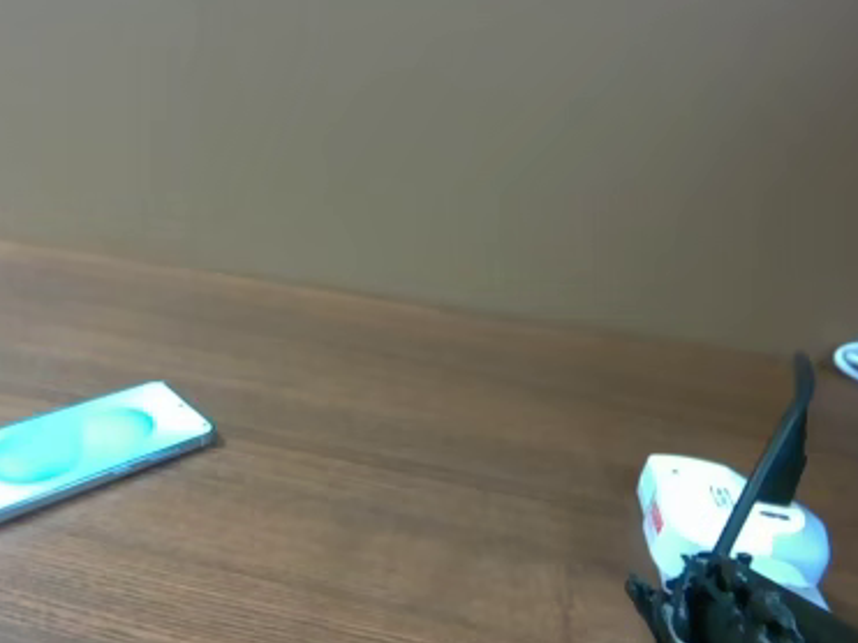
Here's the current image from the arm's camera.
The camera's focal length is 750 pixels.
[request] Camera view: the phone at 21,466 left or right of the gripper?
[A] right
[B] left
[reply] B
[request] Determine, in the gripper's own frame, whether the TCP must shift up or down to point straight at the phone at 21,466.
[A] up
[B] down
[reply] B
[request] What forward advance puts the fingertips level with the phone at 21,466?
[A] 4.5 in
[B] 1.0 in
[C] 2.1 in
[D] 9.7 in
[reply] D
